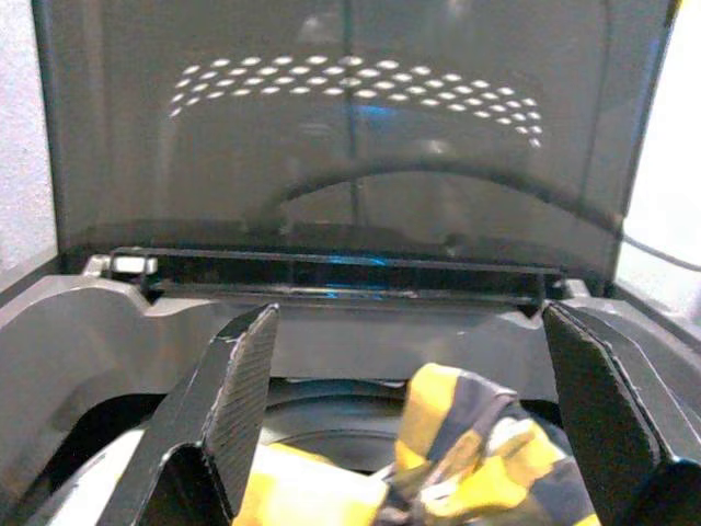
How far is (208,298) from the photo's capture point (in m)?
0.330

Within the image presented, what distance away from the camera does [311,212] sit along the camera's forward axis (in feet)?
1.148

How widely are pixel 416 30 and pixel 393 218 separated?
5.38 inches

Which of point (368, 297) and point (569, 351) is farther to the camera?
point (368, 297)

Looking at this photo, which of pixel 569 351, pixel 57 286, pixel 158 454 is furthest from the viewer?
pixel 57 286

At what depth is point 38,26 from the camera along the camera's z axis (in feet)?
0.925

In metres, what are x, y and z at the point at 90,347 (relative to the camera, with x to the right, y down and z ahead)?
(-0.175, 0.057, 0.294)

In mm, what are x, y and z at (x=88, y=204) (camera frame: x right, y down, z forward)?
(-191, -41, 317)

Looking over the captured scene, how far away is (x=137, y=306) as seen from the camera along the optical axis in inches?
11.99

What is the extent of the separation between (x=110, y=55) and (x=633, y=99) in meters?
0.376

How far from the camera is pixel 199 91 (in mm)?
307

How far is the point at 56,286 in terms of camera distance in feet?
0.943

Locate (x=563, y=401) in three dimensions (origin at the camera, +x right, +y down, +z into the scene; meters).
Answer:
(0.045, 0.030, 0.097)

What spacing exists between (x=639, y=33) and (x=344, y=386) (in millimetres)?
375

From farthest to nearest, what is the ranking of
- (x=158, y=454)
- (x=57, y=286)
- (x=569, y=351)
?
(x=57, y=286) > (x=569, y=351) > (x=158, y=454)

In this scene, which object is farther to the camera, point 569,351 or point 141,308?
point 141,308

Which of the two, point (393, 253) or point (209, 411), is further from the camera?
point (393, 253)

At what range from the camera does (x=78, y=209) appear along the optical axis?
31.6 cm

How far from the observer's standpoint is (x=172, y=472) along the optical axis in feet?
0.209

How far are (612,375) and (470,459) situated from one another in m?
0.246

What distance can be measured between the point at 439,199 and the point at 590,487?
0.292 meters

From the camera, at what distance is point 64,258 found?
31.5cm

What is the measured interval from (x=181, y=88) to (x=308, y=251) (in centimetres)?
14.6
